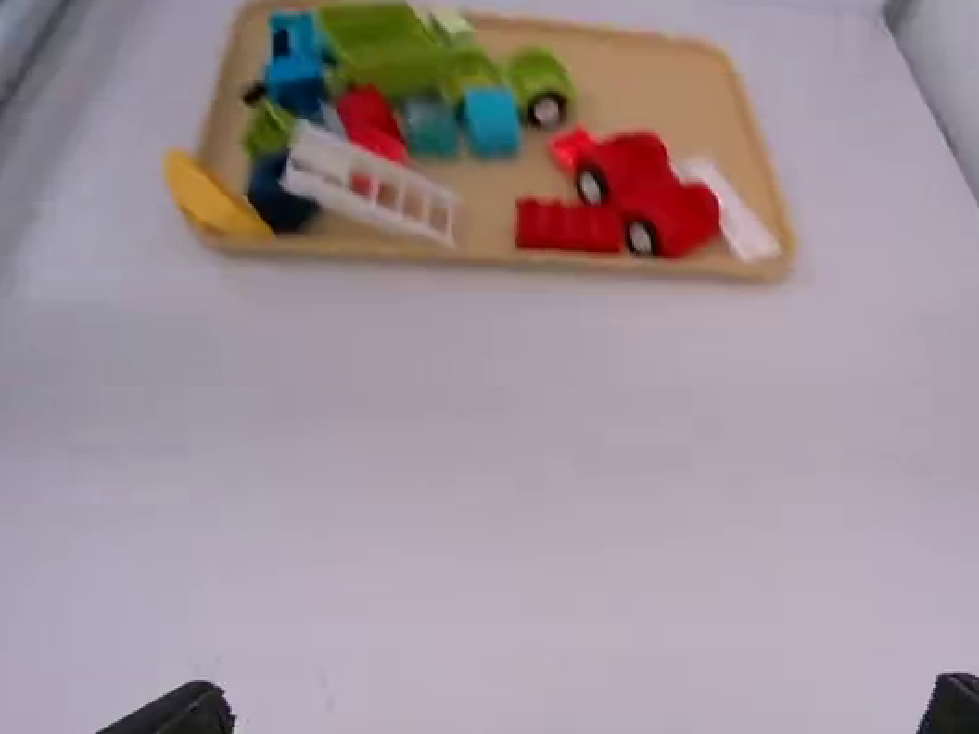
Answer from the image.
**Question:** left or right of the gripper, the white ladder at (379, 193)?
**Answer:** Left.

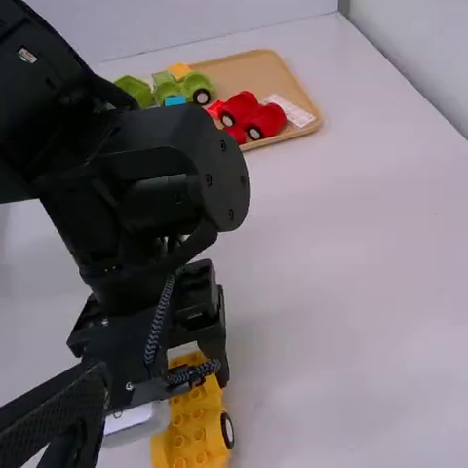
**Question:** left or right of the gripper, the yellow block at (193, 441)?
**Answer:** Left.

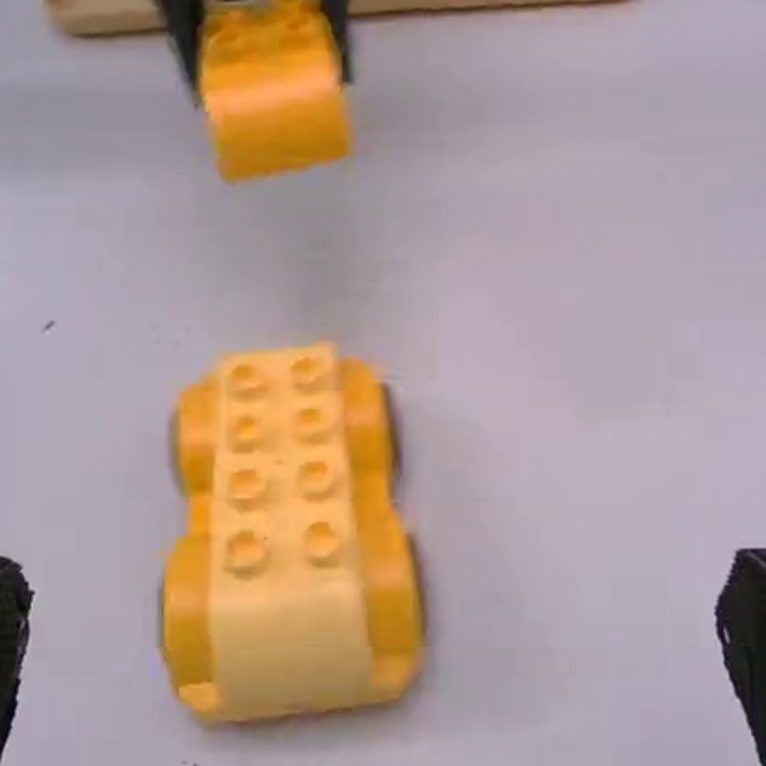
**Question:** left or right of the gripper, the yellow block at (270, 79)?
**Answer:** Left.

